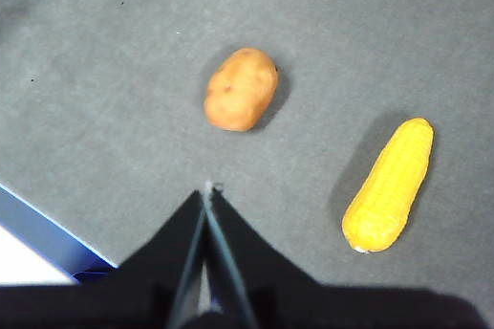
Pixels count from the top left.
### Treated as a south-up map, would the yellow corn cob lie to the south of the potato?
No

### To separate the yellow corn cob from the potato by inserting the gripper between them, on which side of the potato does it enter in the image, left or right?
Right

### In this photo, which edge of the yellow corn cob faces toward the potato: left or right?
Left

